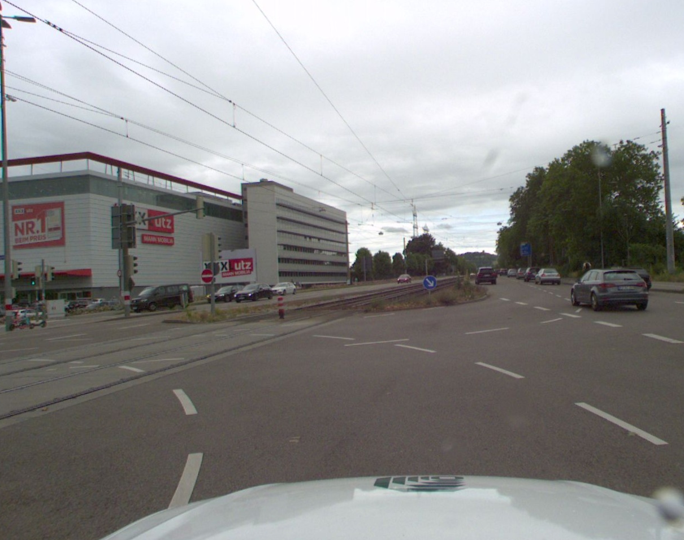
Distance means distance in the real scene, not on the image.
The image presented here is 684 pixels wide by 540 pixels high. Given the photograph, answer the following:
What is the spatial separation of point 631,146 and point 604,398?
53.4 m

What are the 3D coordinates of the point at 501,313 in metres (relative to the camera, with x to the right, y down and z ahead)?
(5.37, 1.43, 17.77)

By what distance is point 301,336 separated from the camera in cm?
1352

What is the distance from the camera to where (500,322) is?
15083 millimetres

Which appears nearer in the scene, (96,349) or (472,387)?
(472,387)

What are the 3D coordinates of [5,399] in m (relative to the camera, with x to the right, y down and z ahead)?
(-4.42, 1.71, 8.00)

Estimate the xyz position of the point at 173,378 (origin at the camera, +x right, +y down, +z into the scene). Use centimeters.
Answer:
(-250, 164, 876)

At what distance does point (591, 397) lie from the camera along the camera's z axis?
19.7ft

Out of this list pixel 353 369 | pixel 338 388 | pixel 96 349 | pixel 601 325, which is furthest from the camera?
pixel 96 349

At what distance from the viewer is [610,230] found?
4771 centimetres

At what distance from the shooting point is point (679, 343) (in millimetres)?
9442

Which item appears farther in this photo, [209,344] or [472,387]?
[209,344]

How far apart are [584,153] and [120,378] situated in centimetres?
5324

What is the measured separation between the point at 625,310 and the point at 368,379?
12408mm

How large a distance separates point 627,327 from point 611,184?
46.0 m

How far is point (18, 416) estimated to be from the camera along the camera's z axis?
6.88 meters

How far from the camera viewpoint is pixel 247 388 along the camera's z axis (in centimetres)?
770

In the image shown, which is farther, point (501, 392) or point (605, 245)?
point (605, 245)

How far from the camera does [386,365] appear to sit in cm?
890

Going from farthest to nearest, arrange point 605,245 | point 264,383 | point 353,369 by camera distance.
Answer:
point 605,245 → point 353,369 → point 264,383

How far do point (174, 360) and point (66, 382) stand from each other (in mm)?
2120

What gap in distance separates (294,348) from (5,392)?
4844mm

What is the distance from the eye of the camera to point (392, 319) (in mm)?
17536
